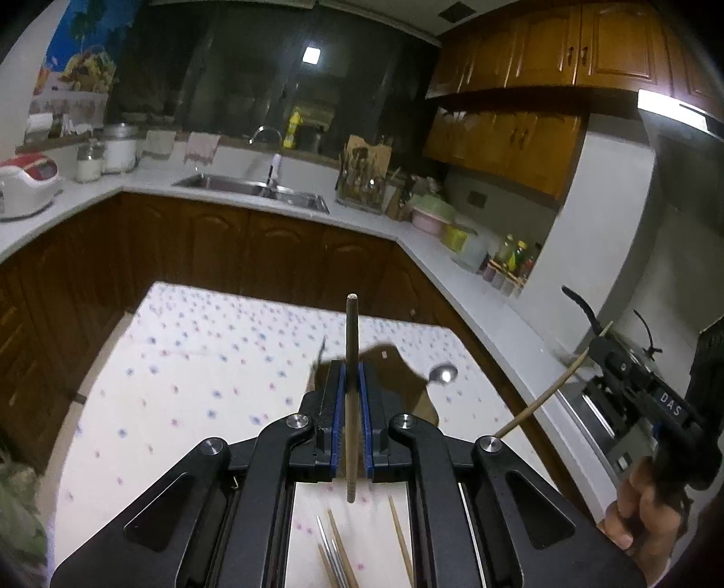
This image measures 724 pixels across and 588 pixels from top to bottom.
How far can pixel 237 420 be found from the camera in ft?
1.116

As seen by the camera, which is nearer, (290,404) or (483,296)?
(290,404)

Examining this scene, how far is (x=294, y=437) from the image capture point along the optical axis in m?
0.070

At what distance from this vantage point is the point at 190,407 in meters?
0.324

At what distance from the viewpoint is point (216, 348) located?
44.1 centimetres

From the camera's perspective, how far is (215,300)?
55.2 centimetres

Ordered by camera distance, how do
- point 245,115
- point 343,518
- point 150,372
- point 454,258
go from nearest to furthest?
point 343,518 < point 150,372 < point 454,258 < point 245,115

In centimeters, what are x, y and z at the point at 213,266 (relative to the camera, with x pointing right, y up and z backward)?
(-66.1, 15.1, -124.7)

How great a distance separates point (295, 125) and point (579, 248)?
1566 millimetres

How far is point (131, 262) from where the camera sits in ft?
3.684

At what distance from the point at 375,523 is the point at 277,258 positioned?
1.193m

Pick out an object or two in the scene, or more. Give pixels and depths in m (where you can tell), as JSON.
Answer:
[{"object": "brown wooden holder", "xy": [407, 385], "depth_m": 0.313}, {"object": "utensil rack", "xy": [362, 181], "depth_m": 1.507}, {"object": "spoon", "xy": [444, 374]}, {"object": "L-shaped white counter", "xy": [385, 226], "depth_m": 1.443}, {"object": "dark wooden chopstick", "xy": [352, 344]}, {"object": "rice cooker", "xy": [27, 181]}]

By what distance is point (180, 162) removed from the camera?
137.7 cm

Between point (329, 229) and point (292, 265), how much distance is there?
24.7cm

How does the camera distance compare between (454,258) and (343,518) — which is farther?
(454,258)

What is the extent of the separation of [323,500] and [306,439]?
0.963 feet

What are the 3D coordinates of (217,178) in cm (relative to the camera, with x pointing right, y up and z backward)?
(-77.9, 70.7, -142.7)

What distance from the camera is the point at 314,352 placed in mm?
518
